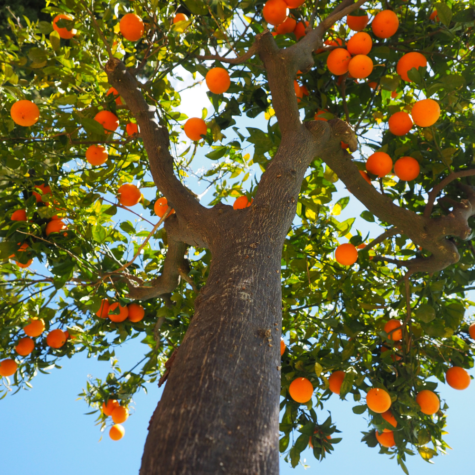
Input: The ripe orange seen at (410,63) — how long is it?
Output: around 0.07 m
Input: Looking at the picture, what's the actual width of the orange fruit seen at (385,23)?
Output: I'd say 0.07 m.
Input: What's the camera's distance to the orange fruit seen at (385,23)?
Output: It's 1.31 m away.
